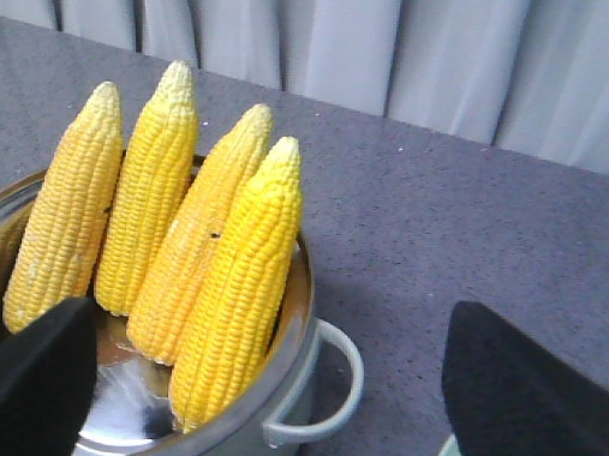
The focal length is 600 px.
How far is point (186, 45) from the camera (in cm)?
76.9
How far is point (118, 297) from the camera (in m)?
0.412
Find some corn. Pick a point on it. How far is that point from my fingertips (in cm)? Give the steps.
Where the fingertips would meet: at (276, 345), depth ≈ 12.0 cm
Corn: at (69, 214), depth ≈ 38.8 cm
Ahead = object depth - fingertip depth = 38.8 - 12.0 = 26.8 cm
Right of the fingertips ≈ -13.4 cm
Down from the fingertips ≈ -1.9 cm
Total distance = sqrt(ahead^2 + right^2 + down^2) = sqrt(26.8^2 + (-13.4)^2 + (-1.9)^2) = 30.0 cm
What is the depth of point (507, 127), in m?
0.669
